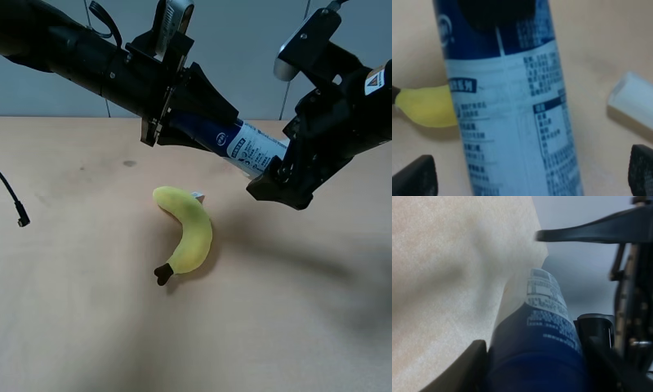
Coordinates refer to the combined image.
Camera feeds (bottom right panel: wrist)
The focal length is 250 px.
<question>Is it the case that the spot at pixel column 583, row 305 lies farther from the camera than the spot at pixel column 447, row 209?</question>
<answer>yep</answer>
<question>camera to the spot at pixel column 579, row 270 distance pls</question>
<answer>The camera is 79.3 centimetres from the spot at pixel column 579, row 270.</answer>
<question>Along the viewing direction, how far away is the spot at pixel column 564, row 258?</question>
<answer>Maybe 77.7 centimetres.</answer>
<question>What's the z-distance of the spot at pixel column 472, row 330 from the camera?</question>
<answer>Its depth is about 39.5 centimetres.</answer>
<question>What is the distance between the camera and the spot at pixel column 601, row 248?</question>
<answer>Roughly 73.0 centimetres.</answer>
